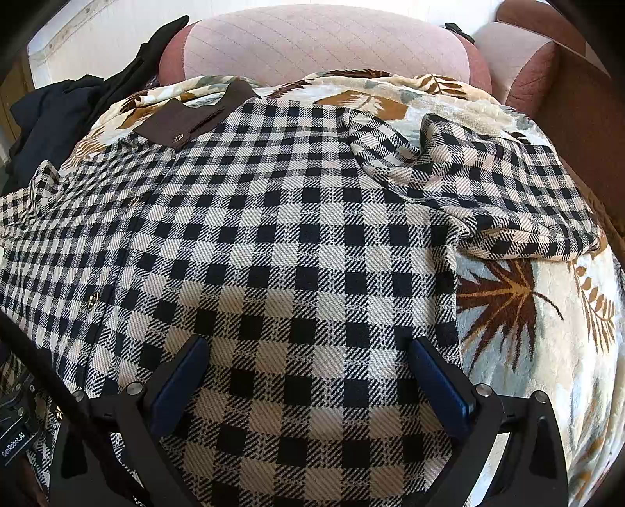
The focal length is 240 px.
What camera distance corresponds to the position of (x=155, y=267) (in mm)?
135

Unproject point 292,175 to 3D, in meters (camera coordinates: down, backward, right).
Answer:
(-0.070, -0.172, -0.012)

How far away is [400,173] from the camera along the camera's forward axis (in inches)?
5.77

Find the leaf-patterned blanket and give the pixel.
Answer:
[527,312]

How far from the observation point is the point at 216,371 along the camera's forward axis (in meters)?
0.103

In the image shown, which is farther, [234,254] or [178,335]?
[234,254]

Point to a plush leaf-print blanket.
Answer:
(547, 332)

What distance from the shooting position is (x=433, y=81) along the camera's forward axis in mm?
324

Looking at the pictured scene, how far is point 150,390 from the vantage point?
0.208 ft

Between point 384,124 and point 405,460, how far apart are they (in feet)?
0.876

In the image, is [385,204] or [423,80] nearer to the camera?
[385,204]

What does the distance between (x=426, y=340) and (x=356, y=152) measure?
150 millimetres

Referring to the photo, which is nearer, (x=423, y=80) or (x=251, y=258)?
(x=251, y=258)

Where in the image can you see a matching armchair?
(519, 58)

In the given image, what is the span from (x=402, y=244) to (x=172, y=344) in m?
0.140

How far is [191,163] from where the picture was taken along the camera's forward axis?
192mm

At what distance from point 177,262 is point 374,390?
134 mm

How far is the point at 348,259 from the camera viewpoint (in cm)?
13.0

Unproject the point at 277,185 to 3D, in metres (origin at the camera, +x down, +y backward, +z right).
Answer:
(-0.060, -0.167, -0.023)

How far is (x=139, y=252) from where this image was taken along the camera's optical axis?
0.141m
